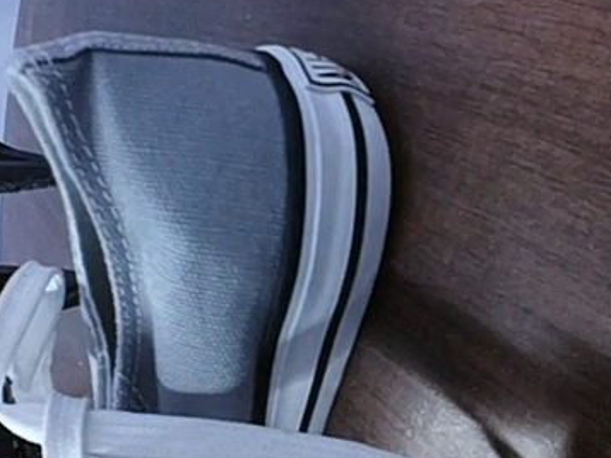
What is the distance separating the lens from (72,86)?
0.099 metres

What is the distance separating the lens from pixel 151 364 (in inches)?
4.75

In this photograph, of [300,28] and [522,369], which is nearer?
[522,369]

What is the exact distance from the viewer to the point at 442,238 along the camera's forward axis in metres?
0.119

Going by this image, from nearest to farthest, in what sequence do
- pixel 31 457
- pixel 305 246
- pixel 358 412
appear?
1. pixel 305 246
2. pixel 358 412
3. pixel 31 457

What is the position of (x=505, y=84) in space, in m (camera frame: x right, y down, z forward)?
(0.039, -0.028, 0.105)

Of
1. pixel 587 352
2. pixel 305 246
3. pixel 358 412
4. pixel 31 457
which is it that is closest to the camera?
pixel 587 352

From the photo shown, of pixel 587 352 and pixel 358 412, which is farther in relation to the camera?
pixel 358 412

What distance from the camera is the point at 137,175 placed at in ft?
0.343

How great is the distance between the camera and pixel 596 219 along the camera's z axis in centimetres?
9.2

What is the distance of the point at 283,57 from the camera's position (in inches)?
4.90

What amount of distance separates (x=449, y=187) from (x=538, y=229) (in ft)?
0.074

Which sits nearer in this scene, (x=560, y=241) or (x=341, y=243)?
(x=560, y=241)

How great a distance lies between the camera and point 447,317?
4.69 inches

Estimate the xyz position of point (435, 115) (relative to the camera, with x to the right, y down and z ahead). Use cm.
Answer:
(2.7, -2.4, 11.9)

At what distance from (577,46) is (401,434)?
0.093 m

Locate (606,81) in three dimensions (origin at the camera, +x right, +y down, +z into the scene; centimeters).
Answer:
(5.2, -2.5, 8.8)

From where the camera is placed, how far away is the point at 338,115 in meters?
0.118

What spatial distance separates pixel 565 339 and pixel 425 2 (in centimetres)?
7.6

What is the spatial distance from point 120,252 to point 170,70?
0.124 feet

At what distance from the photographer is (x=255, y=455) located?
0.353ft
